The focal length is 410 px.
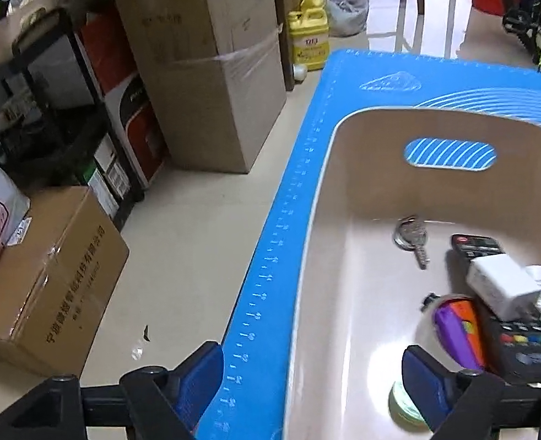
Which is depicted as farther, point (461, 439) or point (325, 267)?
point (325, 267)

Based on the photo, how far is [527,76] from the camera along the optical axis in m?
0.53

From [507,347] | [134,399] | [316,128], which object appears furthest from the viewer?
[316,128]

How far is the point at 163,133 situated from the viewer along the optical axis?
1.13 m

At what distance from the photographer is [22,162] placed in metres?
0.87

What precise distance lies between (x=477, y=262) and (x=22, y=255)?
0.85m

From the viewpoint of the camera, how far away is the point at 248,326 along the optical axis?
0.33 meters

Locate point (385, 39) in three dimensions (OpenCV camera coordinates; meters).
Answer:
(0.488, -0.805, 1.648)

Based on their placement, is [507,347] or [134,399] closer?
[134,399]

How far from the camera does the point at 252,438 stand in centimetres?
27.0

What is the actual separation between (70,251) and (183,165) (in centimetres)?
49.7

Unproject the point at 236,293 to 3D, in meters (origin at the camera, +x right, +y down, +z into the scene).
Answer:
(-0.078, 0.162, 0.911)

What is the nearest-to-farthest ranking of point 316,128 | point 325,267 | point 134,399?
1. point 134,399
2. point 325,267
3. point 316,128

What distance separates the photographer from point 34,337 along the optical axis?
0.68 meters

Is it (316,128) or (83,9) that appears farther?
(83,9)

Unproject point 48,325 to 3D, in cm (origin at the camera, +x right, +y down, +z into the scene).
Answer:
(-45.4, 20.0, 72.7)

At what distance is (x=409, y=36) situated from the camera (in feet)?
5.50

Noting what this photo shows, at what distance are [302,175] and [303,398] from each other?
0.916 ft

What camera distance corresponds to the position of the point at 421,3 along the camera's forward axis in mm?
1747

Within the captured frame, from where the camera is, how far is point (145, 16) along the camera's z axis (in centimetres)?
83.6

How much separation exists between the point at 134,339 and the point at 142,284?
0.15 meters

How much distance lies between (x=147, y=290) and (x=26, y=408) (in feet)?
3.01

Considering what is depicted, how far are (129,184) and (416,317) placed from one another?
0.97 meters
